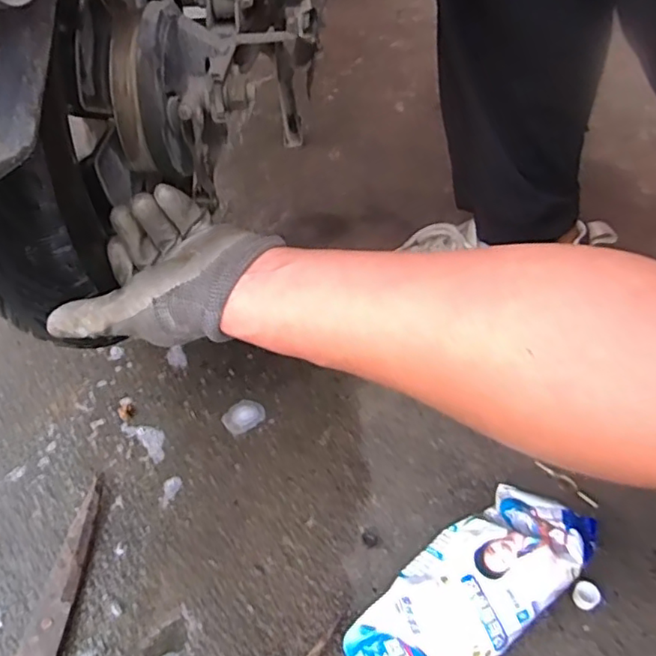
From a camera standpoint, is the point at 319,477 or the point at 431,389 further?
the point at 319,477

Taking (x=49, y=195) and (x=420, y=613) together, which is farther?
(x=420, y=613)

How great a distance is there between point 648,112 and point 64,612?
970 mm

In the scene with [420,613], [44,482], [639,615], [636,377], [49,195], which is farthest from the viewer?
[44,482]

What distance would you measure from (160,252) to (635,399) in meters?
0.301

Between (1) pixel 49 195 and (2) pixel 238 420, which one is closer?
(1) pixel 49 195

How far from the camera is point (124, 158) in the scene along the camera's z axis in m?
0.437

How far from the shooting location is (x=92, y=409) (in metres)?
0.523

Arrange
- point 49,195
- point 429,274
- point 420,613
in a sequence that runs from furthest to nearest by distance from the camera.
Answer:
point 420,613
point 49,195
point 429,274

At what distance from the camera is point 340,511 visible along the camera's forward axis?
451mm

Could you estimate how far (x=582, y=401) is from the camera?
0.227 meters

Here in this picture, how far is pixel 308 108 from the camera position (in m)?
0.923

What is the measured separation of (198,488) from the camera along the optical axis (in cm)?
46.7

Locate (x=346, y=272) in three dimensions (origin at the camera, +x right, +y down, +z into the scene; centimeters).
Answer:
(0.8, -2.8, 29.7)

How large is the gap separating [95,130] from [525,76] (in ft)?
0.981

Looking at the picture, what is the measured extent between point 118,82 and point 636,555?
49.0 cm

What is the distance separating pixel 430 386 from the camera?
10.63 inches

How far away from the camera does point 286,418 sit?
1.693 ft

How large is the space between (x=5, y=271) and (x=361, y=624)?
299 mm

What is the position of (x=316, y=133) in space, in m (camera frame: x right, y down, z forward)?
(-0.023, -0.299, 0.901)

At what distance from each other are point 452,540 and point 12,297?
317mm

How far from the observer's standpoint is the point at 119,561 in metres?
0.425

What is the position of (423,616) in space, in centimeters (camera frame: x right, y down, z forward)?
(5.4, 16.9, 35.7)
